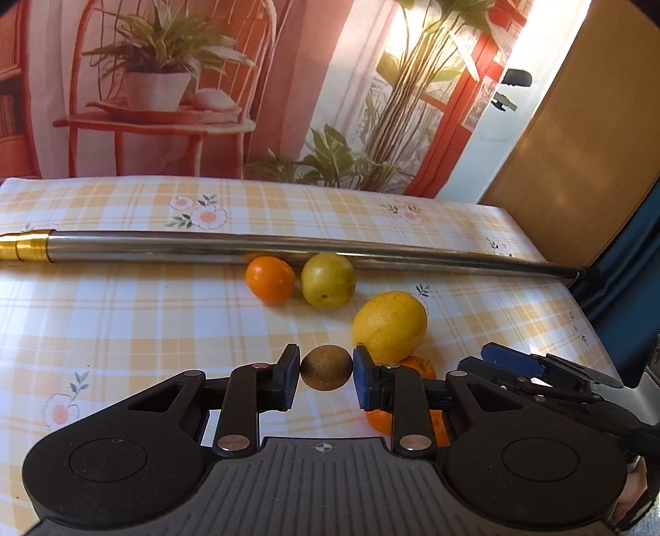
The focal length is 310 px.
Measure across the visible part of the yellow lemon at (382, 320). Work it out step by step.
Actual span ≈ 5.2 cm
Edge pixels: (363, 306), (417, 346)
Apparent span = √((417 - 363)² + (346 - 306)²) = 67 px
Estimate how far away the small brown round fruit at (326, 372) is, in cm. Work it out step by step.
Actual span ≈ 2.1 cm
Edge pixels: (326, 344), (326, 390)
Apparent span = 390 - 344 = 46 px
Depth = focal length · actual span / apparent span = 310 · 2.1 / 46 = 14.2 cm
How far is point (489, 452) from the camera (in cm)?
5.2
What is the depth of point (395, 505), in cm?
4.2
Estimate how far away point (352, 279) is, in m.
0.247
